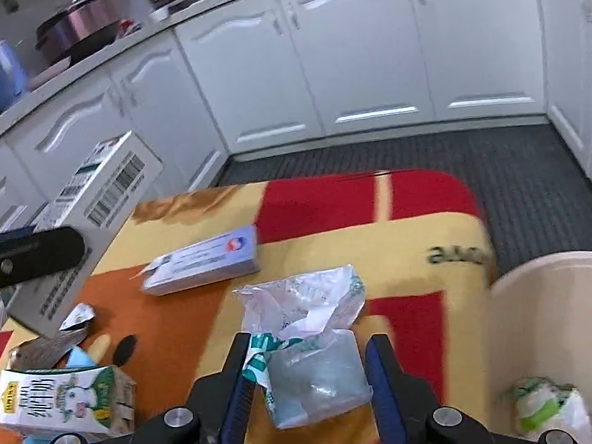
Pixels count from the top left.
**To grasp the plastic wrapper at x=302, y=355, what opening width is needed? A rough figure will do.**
approx. 3 cm

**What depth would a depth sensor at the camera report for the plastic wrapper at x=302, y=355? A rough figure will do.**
approx. 11 cm

